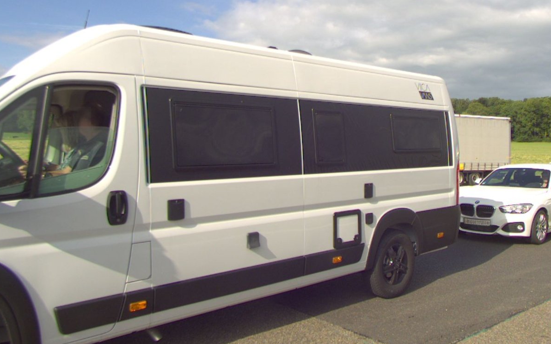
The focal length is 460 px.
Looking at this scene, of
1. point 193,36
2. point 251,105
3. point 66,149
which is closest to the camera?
point 66,149

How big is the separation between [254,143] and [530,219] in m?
5.99

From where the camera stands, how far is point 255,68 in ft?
12.7

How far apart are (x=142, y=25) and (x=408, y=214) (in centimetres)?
326

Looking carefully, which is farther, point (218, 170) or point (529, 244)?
point (529, 244)

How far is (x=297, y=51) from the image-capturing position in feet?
13.8

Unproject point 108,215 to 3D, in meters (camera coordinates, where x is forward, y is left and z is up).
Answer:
(3.07, 1.09, -0.27)

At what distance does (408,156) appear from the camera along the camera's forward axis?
499 centimetres

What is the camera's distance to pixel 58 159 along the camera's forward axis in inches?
116

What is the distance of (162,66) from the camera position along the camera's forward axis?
11.0 feet

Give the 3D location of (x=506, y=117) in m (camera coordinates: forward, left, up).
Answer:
(27.24, -14.08, 3.16)

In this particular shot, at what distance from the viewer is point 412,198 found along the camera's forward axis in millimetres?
5082

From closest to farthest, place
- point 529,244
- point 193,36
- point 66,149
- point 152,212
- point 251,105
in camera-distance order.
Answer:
1. point 66,149
2. point 152,212
3. point 193,36
4. point 251,105
5. point 529,244

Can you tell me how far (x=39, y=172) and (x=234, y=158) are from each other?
4.57 feet

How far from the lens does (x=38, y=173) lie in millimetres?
3049

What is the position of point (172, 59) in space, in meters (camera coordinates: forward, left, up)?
(3.42, 0.76, 0.80)

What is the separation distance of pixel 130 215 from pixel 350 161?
221cm

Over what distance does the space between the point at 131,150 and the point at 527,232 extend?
23.5 feet

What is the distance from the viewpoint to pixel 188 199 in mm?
3408

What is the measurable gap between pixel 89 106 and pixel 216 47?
1.19 meters

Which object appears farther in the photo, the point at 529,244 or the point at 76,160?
the point at 529,244

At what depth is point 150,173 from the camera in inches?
127

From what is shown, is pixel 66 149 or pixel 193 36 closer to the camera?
pixel 66 149
